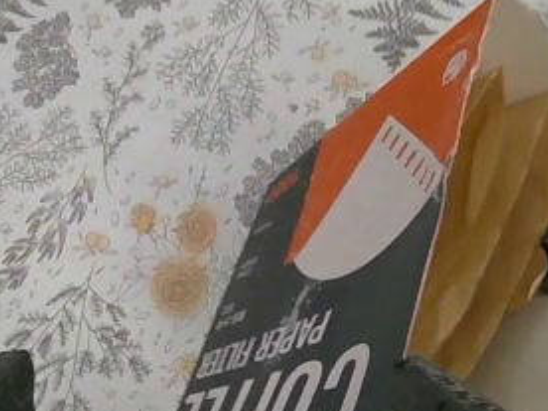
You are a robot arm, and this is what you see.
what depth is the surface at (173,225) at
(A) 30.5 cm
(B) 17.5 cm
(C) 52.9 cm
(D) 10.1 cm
(C) 52.9 cm
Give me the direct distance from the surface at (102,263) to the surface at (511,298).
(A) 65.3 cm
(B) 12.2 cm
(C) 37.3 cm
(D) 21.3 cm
(C) 37.3 cm
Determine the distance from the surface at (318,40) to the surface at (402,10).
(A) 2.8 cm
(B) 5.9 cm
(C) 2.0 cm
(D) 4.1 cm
(B) 5.9 cm
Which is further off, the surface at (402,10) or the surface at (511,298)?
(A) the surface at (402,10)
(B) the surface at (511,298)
(A) the surface at (402,10)
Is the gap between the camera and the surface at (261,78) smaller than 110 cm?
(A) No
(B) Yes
(B) Yes
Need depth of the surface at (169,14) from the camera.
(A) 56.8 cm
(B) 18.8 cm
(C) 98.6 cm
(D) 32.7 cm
(A) 56.8 cm
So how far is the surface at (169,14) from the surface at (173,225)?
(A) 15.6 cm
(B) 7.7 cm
(A) 15.6 cm
